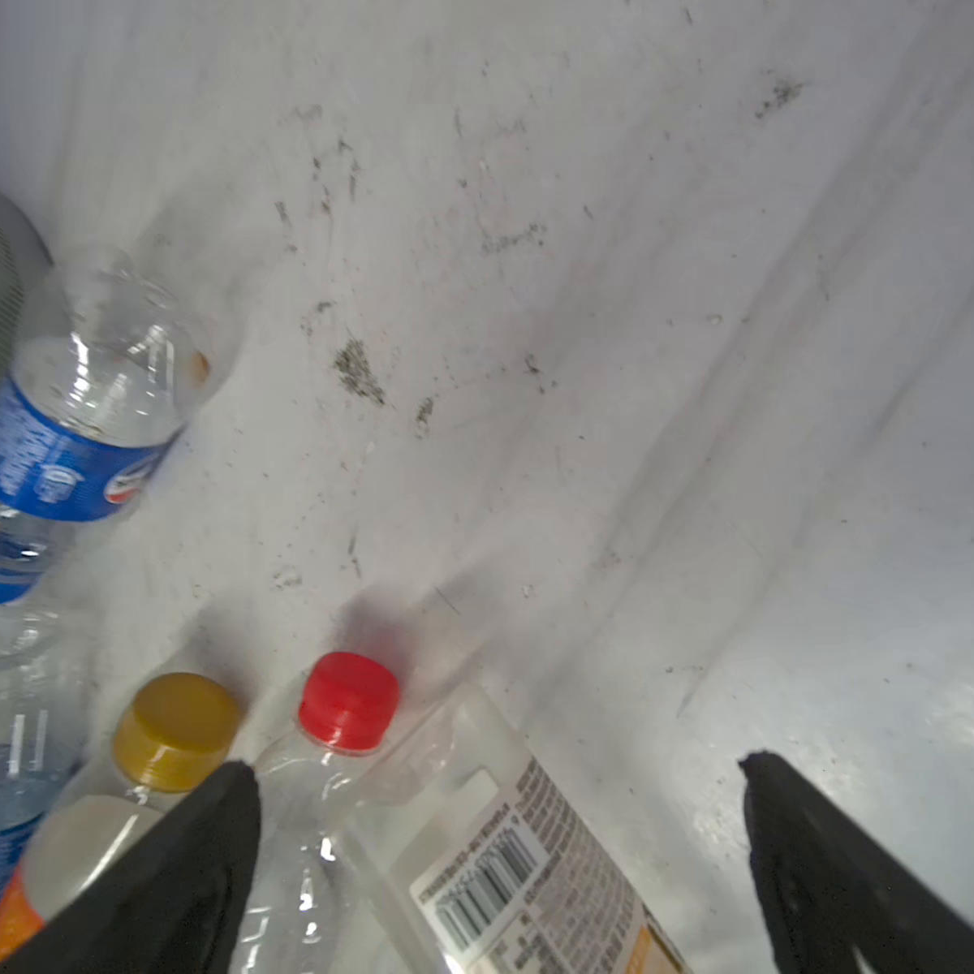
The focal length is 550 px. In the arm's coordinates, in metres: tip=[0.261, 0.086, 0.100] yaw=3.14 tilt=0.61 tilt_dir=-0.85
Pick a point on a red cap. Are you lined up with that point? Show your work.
Red cap: at (349, 691)
Spot straight below the gripper: (603, 636)
Offset right in the picture ≈ -0.077 m
Offset up in the picture ≈ -0.019 m
Picture right, in the arm's axes = (cos(yaw), sin(yaw)) = (cos(3.14), sin(3.14)) = (-1.000, 0.002)
Picture up, in the arm's axes = (-sin(yaw), cos(yaw)) = (-0.002, -1.000)
Move = offset right · picture right + offset up · picture up = -0.077 · (-1.000, 0.002) + (-0.019) · (-0.002, -1.000) = (0.077, 0.019) m
New position = tip + move = (0.261, 0.086) + (0.077, 0.019) = (0.338, 0.105) m
Length of the move = √(0.077² + 0.019²) = 0.079 m
Lined up (within 0.02 m)? 0.079 ≥ 0.02, so no
